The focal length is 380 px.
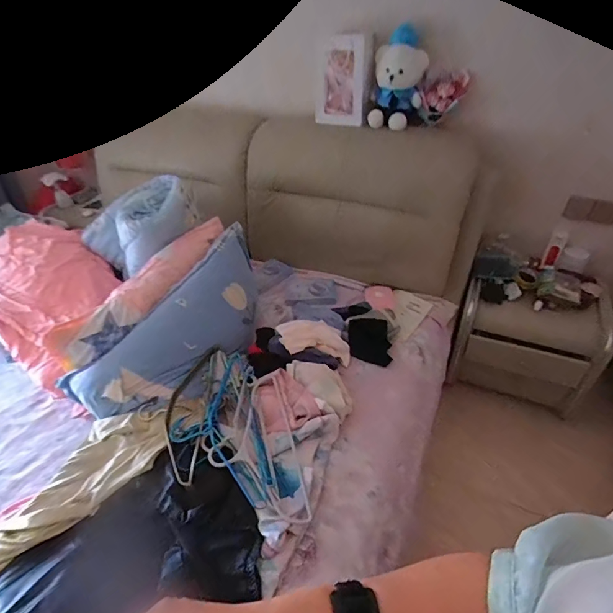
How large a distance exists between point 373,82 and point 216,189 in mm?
904

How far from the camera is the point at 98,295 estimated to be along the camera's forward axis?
4.421 feet

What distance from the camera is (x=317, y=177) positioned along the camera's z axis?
1.863 metres

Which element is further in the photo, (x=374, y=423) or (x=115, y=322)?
(x=374, y=423)

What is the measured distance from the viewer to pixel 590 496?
134.2 centimetres

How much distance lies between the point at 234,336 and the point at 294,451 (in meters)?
0.451

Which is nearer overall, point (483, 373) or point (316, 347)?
point (316, 347)

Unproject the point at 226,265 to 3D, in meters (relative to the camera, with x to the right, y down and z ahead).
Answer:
(-0.271, -0.140, 1.276)

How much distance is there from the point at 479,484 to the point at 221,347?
1.120 metres

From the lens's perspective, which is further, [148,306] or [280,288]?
[280,288]

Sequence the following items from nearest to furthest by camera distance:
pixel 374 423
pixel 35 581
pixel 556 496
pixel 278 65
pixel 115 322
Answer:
pixel 35 581
pixel 115 322
pixel 374 423
pixel 556 496
pixel 278 65

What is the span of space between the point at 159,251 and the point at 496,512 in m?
1.571

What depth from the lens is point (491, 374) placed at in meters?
1.660

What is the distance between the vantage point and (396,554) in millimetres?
934

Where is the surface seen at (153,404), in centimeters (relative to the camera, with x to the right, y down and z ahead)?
(-43.4, 27.9, 106.7)

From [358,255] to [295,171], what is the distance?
0.531 m

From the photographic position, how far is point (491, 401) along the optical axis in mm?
1584

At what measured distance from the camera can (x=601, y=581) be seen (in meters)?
0.240

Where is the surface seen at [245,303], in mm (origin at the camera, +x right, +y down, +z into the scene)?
(-213, -12, 1309)

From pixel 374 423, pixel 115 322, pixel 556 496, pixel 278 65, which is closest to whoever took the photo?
pixel 115 322

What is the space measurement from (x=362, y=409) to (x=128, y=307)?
0.805 metres

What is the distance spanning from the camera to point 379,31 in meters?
1.400

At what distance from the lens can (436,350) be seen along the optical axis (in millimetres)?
1450
